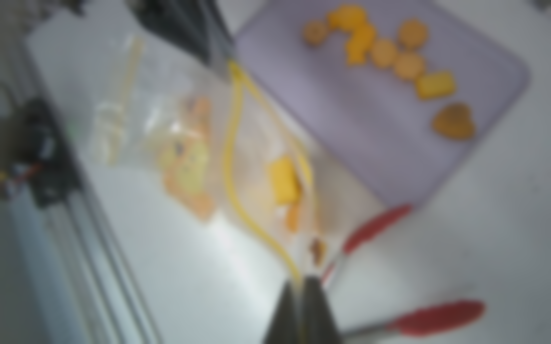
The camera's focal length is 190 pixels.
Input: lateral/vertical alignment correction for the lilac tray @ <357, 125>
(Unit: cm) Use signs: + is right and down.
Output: [+10.1, -2.6]
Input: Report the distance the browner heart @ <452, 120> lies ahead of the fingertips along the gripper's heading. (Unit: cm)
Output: 19.8
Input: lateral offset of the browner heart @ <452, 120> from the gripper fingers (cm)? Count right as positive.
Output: +21.5
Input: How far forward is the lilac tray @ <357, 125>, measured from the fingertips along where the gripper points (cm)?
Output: 22.3
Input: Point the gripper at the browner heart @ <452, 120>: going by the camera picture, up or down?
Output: up
